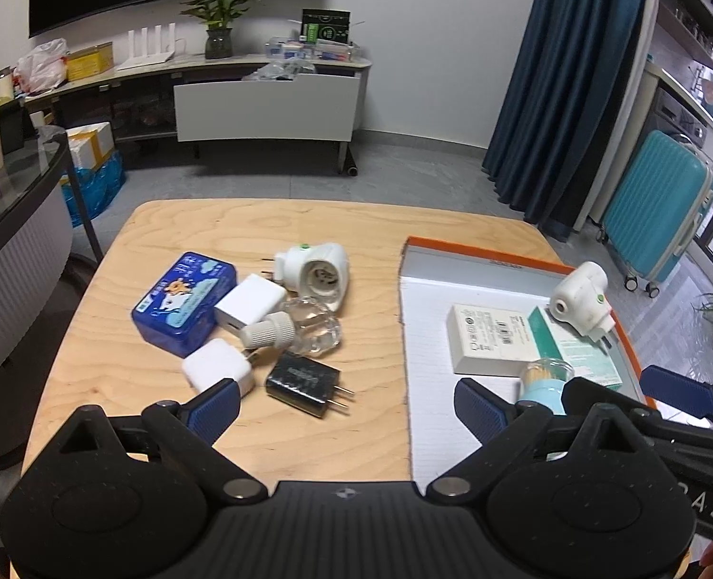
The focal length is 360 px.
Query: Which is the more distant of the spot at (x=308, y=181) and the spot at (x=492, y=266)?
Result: The spot at (x=308, y=181)
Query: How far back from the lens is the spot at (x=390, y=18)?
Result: ~1.171 m
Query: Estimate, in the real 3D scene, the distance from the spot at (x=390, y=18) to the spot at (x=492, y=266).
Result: ~1.388 m
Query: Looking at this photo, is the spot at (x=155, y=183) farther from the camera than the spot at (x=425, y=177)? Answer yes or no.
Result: No
